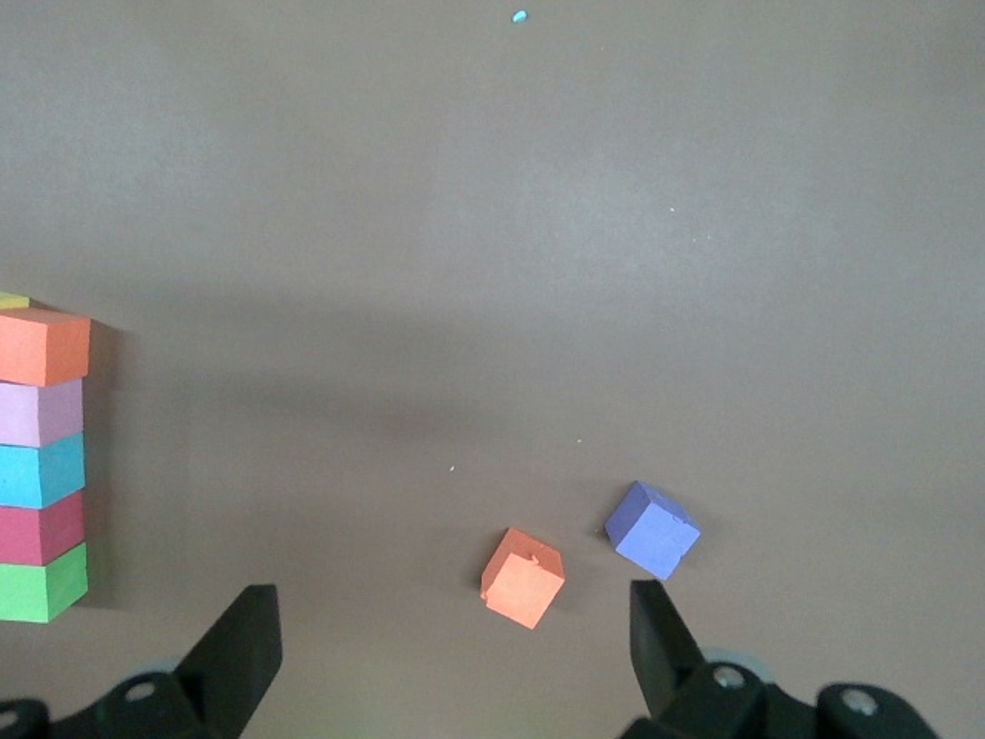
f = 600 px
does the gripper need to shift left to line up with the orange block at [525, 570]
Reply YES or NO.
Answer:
NO
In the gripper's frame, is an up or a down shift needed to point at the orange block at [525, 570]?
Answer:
down
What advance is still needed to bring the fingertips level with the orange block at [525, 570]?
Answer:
14.9 inches
